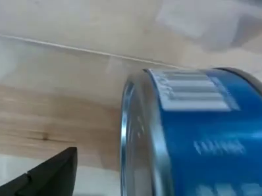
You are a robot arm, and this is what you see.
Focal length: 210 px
How far is the blue can seen at column 216, row 158 from me, looking through this camera?
Answer: approximately 51 millimeters
Would you need to slide right to line up with the blue can seen at column 216, row 158? Reply YES or NO.
Answer: YES
